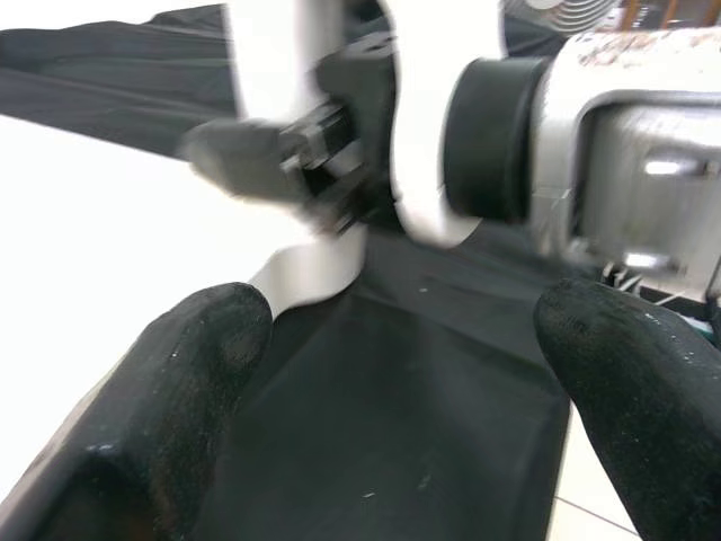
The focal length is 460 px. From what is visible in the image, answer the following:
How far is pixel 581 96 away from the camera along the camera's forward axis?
9.0 cm

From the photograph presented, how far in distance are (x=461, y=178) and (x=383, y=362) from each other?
12.0 centimetres

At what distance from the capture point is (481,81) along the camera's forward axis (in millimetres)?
102

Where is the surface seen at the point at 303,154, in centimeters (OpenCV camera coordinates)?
(-1.5, -3.0, 11.8)

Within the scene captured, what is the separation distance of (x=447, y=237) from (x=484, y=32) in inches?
2.00

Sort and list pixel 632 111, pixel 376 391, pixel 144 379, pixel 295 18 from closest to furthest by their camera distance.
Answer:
pixel 144 379 < pixel 632 111 < pixel 295 18 < pixel 376 391

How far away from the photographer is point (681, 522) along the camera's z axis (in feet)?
0.197

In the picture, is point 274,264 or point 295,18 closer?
point 295,18

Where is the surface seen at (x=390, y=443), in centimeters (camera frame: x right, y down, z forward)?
(1.1, 6.6, 17.4)

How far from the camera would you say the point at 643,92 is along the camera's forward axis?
0.278ft

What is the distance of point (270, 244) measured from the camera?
20.9 centimetres

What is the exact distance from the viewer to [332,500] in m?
0.158

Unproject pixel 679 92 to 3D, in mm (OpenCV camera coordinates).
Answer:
(58, -32, 82)

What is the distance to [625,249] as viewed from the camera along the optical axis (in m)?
0.098

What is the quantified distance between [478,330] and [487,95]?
138mm

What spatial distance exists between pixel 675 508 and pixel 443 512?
0.357 feet

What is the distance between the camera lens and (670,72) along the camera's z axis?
0.271 feet

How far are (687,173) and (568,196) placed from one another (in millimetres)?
22

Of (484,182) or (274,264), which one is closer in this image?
(484,182)

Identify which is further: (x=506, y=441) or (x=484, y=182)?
(x=506, y=441)

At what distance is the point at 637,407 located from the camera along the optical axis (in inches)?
2.64

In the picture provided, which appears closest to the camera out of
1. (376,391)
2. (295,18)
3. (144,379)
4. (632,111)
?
(144,379)

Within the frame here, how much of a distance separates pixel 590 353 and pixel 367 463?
11.3 centimetres
